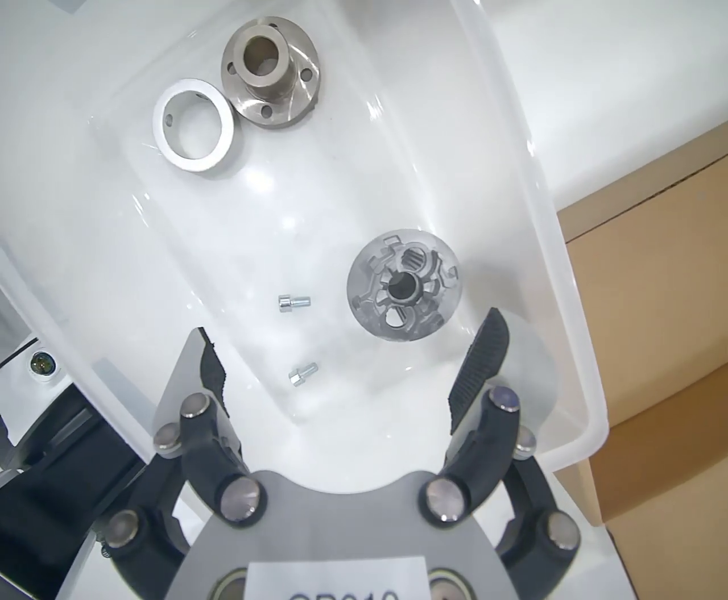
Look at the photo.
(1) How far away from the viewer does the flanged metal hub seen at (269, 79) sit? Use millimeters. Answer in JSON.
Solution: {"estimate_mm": 139}
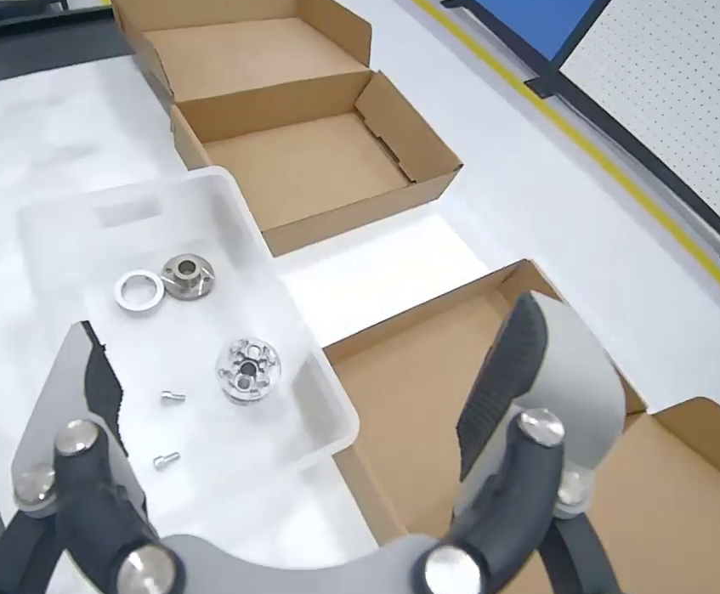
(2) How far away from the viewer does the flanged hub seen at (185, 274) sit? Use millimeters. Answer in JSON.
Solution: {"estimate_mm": 408}
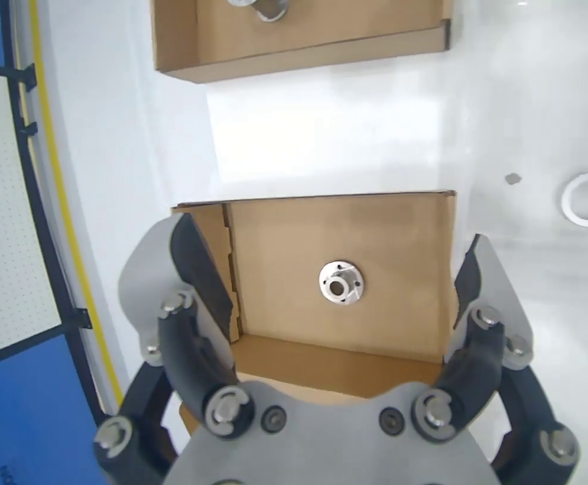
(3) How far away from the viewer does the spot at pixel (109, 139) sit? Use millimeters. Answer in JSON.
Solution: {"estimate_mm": 1046}
